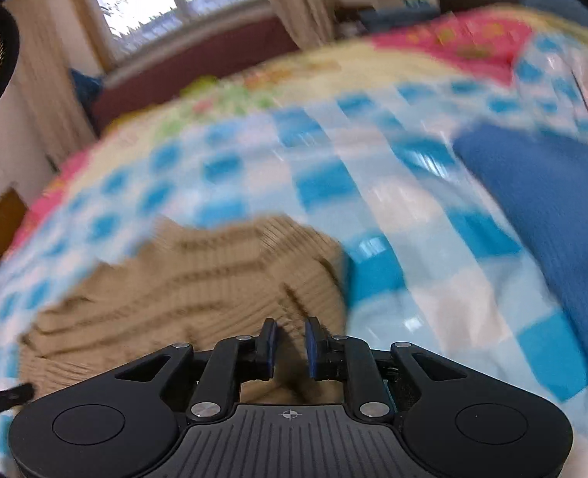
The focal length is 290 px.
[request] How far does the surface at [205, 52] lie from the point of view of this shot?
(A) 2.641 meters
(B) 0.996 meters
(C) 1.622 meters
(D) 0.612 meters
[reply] (C)
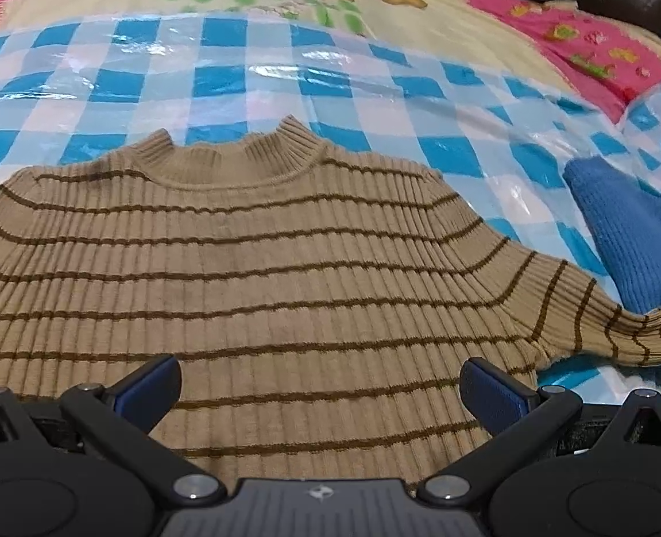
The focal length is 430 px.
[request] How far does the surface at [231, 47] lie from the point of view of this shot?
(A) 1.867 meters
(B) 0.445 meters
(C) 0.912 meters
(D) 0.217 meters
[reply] (B)
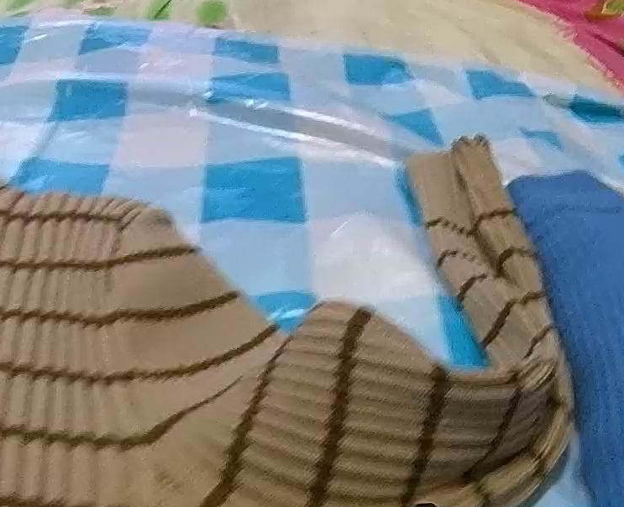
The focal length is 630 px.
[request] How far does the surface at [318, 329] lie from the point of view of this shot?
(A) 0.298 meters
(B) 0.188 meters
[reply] (B)
